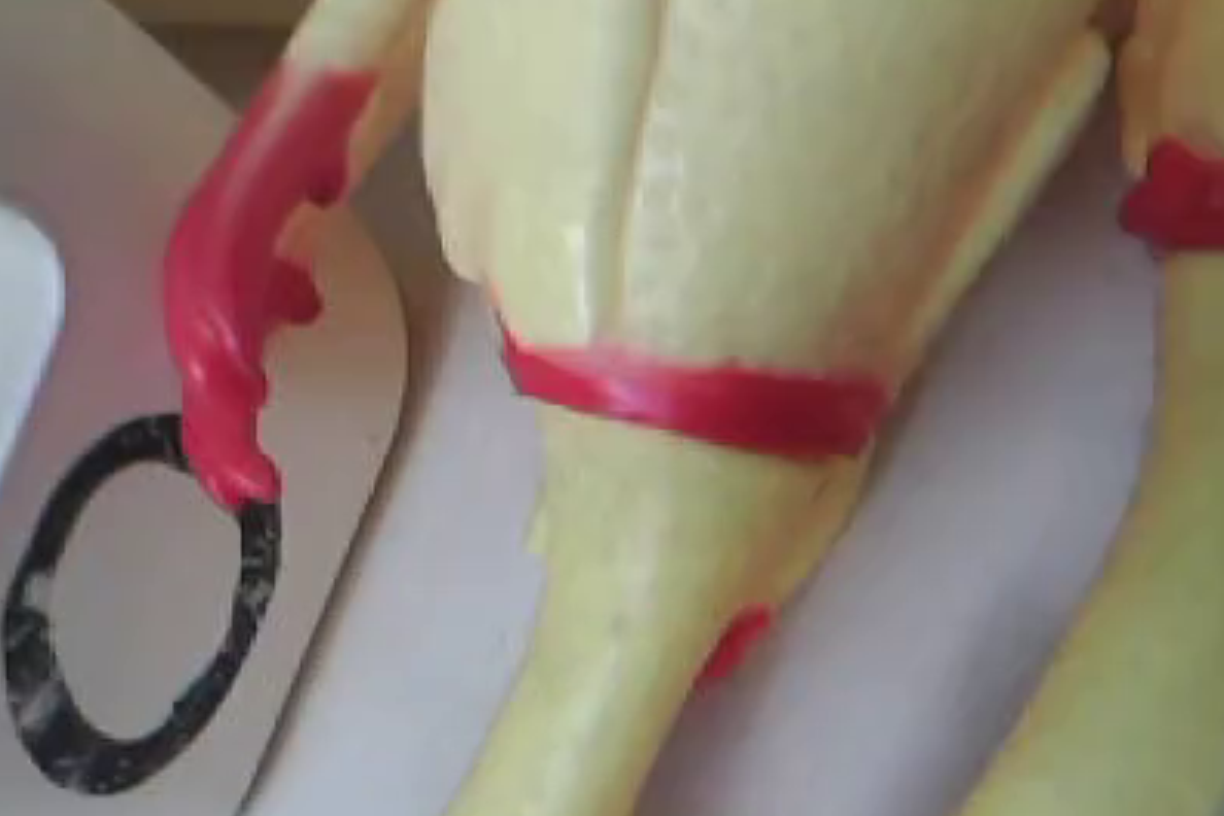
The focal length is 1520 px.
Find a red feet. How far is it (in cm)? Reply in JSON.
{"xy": [233, 289], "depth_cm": 18.8}
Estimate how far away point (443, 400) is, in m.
0.30
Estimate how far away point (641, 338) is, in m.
0.18
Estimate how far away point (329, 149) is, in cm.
19.9
